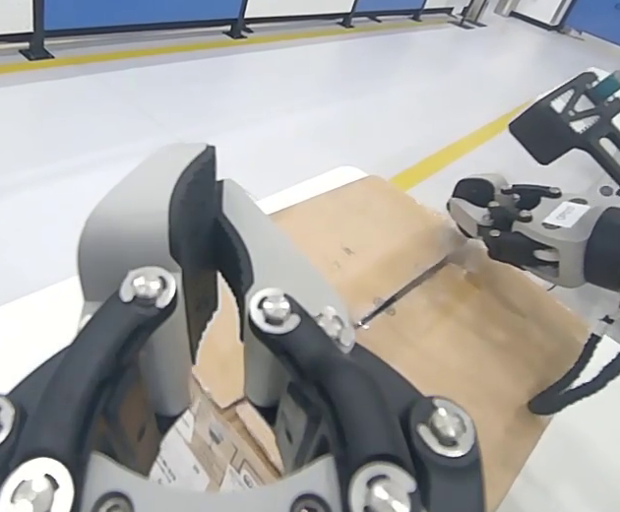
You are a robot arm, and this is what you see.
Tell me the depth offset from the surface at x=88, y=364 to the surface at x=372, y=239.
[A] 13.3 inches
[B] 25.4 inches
[A]
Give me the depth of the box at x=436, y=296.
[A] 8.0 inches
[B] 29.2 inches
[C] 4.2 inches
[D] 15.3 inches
[D]
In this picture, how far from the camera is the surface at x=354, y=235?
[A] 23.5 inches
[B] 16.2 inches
[B]
